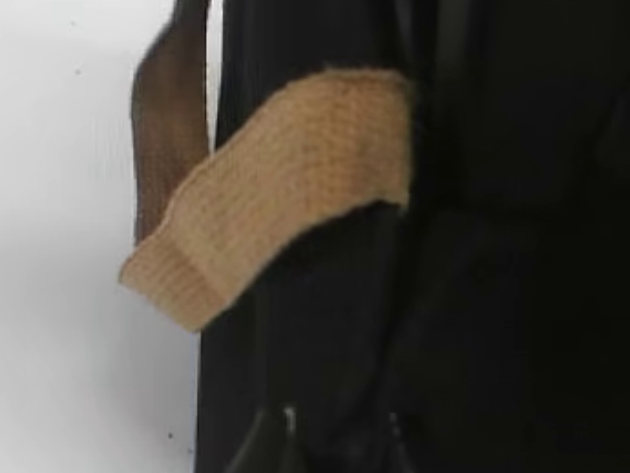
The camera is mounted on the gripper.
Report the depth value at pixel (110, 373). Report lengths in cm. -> 31.8 cm
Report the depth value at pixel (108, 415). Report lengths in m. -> 0.310 m
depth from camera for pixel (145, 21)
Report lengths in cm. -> 40.9 cm
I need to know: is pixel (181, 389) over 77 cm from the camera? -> no
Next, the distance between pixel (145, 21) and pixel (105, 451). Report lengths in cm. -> 20.1 cm
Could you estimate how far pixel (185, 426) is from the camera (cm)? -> 30.6 cm
